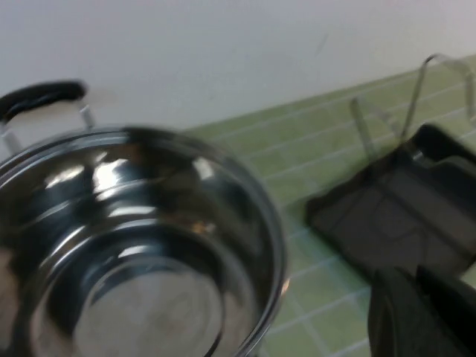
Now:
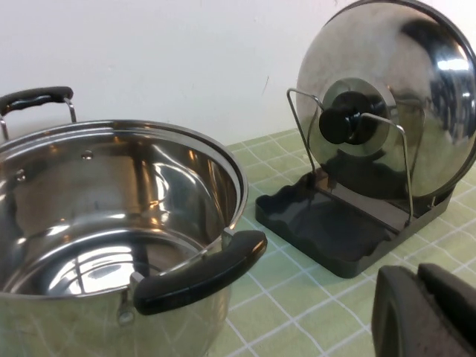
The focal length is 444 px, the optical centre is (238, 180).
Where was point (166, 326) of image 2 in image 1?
out of view
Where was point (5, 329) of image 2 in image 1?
out of view
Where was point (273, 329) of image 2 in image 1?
out of view
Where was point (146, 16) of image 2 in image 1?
out of view
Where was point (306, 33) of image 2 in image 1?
out of view
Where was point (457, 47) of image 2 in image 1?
out of view
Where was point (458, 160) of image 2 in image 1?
out of view
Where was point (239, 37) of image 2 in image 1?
out of view
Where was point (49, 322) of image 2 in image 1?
out of view
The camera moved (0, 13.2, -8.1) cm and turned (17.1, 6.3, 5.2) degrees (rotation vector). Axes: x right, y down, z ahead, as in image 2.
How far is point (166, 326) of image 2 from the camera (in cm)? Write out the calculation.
In image 1: out of view, so can't triangulate
Estimated depth ≈ 31.1 cm
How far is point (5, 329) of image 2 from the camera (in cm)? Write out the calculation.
In image 1: out of view, so can't triangulate
Estimated depth ≈ 28.5 cm
